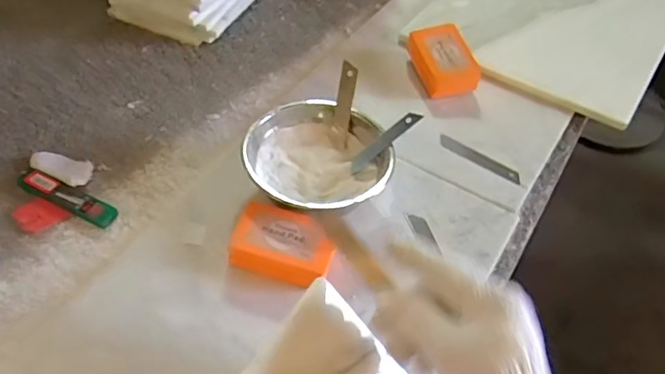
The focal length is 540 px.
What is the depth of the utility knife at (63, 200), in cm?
55.6
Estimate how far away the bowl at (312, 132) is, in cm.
56.0
